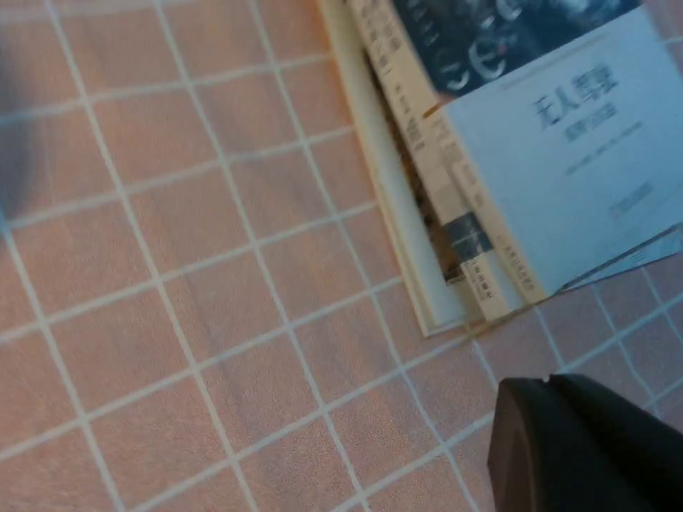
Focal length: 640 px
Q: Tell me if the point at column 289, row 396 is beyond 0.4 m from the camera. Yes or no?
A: No.
